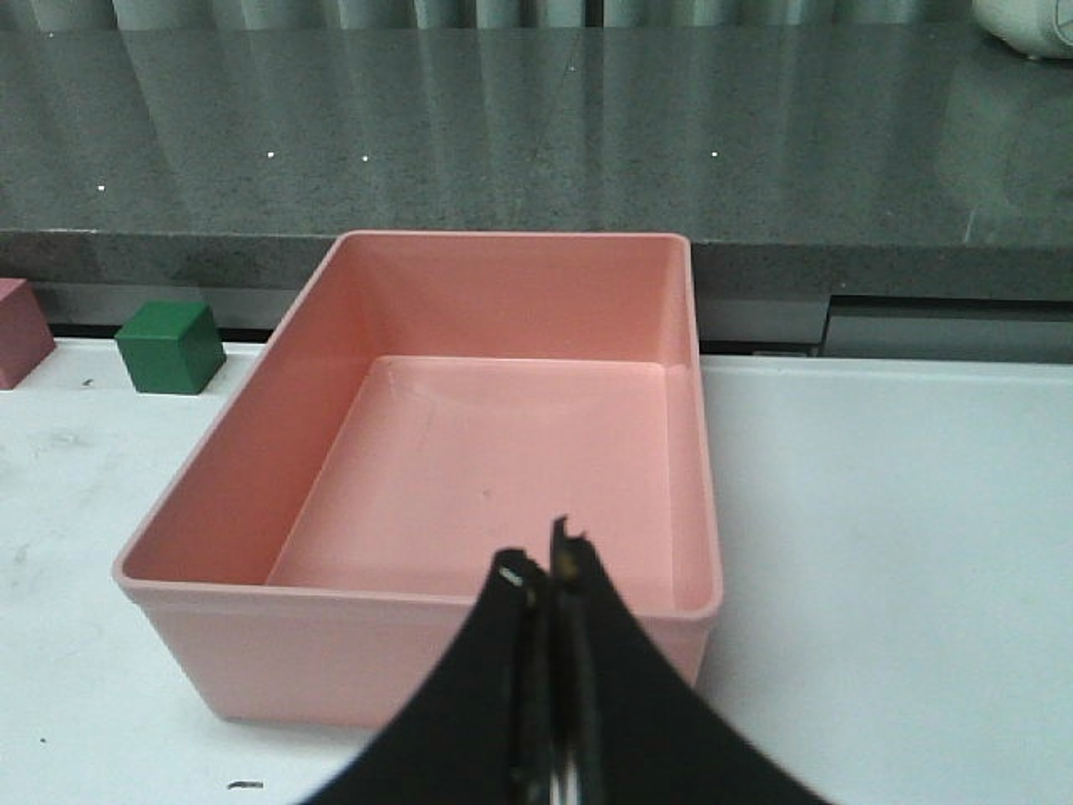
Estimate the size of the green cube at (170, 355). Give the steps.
Actual size ~ 6.6 cm
Edge pixels: (170, 302), (170, 393)
Size in pixels = 393 - 302 = 91 px
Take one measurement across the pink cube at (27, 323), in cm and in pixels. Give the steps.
Actual size ~ 6.8 cm
Edge pixels: (27, 282), (27, 373)
Size in pixels = 373 - 282 = 91 px
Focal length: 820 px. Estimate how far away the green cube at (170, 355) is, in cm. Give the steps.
Depth = focal length * actual size / size in pixels = 820 * 6.6 / 91 = 59.5 cm
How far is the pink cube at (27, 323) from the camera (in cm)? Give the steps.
Depth = focal length * actual size / size in pixels = 820 * 6.8 / 91 = 61.3 cm
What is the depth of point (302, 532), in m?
0.479
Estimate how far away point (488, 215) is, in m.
0.613
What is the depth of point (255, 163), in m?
0.696
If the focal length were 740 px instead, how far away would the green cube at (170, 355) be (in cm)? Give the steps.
Depth = focal length * actual size / size in pixels = 740 * 6.6 / 91 = 53.7 cm
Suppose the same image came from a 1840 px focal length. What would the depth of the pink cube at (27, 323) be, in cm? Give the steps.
Depth = focal length * actual size / size in pixels = 1840 * 6.8 / 91 = 137.5 cm
